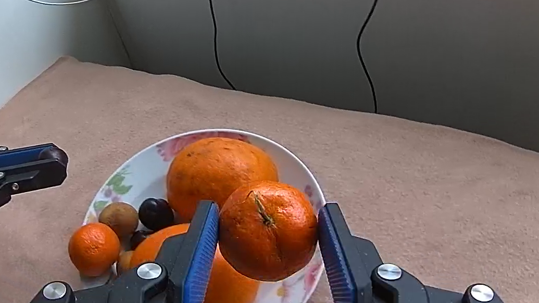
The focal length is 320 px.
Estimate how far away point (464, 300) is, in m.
0.06
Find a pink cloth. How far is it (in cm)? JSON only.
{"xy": [461, 208], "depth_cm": 21.0}
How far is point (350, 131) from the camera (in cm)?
28.4
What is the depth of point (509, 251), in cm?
17.5
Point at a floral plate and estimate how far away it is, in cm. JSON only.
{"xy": [139, 179], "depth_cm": 24.7}
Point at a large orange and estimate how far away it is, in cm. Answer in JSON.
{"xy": [215, 165], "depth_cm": 18.0}
